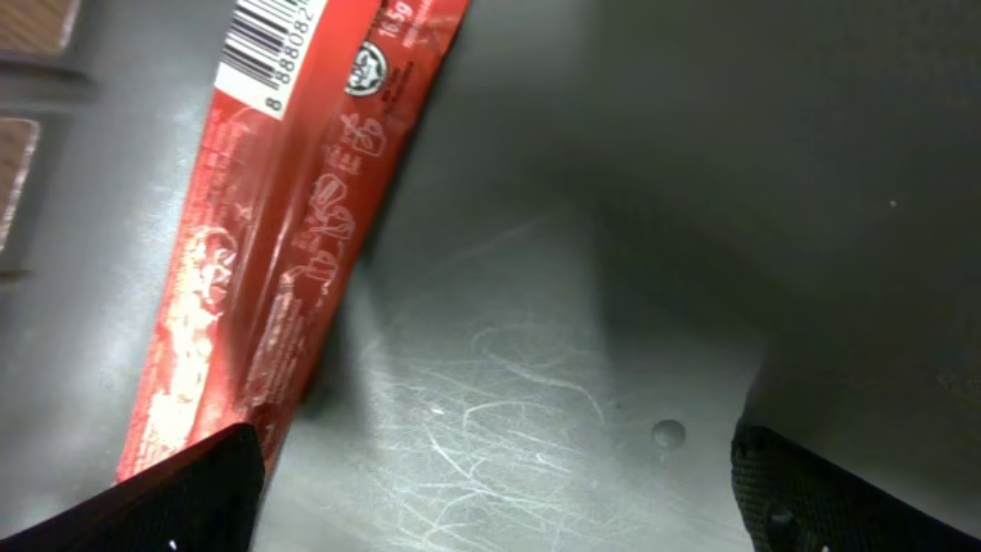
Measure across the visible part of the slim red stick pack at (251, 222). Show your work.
Real size: about 3.1 cm
Edge pixels: (189, 196), (353, 265)
Apparent size = sqrt((353 - 189)^2 + (265 - 196)^2) = 178 px
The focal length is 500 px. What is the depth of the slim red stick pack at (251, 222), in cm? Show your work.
Distance = focal length * real size / apparent size = 500 * 3.1 / 178 = 8.7 cm
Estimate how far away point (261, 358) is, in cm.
9.4
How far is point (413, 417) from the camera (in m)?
0.104
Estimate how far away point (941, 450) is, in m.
0.092
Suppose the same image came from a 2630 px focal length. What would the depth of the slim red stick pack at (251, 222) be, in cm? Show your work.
Distance = focal length * real size / apparent size = 2630 * 3.1 / 178 = 45.8 cm
